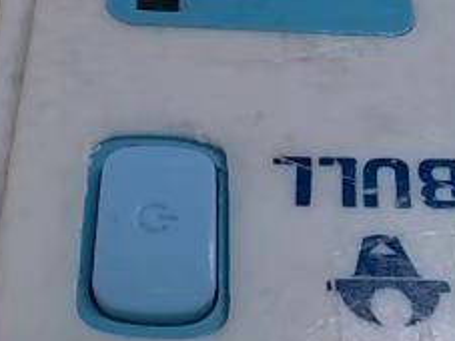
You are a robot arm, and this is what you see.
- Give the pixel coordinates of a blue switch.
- 157,235
